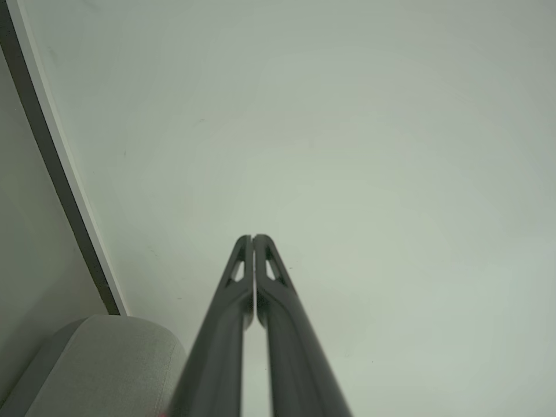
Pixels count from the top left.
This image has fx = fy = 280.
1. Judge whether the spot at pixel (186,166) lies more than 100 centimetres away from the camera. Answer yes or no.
No
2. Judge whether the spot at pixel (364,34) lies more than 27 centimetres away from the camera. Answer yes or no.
Yes
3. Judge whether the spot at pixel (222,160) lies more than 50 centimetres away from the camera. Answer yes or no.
Yes
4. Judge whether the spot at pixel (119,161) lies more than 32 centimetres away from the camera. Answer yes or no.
Yes
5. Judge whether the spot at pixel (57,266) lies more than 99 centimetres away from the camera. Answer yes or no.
No
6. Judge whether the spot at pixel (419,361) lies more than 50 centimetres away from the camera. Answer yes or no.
Yes
